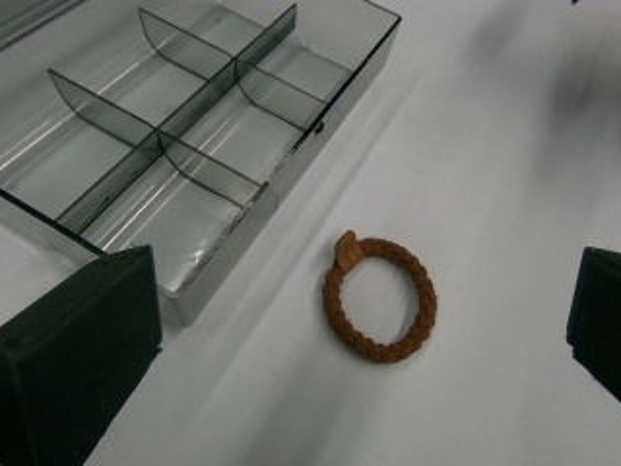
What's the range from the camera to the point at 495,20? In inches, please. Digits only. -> 11.9
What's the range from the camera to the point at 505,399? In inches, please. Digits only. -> 6.7
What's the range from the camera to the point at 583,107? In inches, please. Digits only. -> 10.5
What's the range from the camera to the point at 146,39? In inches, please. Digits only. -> 9.0
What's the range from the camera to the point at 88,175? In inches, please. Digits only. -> 7.6
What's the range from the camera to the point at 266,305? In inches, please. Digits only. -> 6.9
